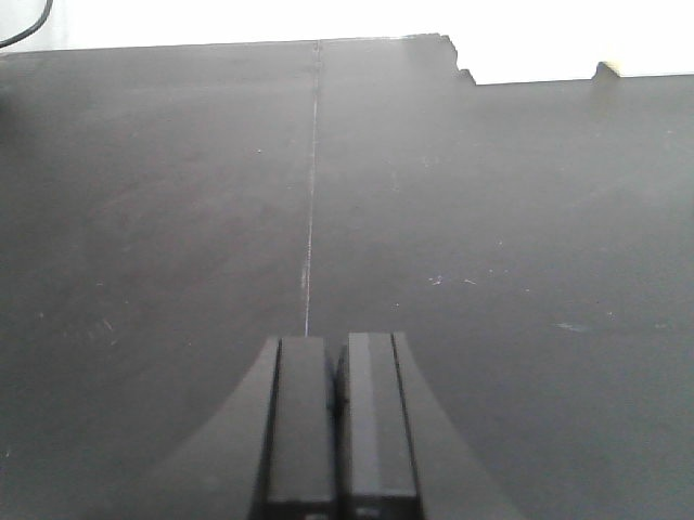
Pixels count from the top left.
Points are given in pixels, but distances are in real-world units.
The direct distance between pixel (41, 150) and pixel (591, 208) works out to 0.491 metres.
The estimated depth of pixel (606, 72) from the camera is 0.613 metres.
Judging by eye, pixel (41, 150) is 0.520 metres from the camera.
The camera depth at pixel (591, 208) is 0.397 metres.
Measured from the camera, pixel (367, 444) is 0.082 metres away.
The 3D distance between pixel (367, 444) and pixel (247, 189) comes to 0.377 metres.
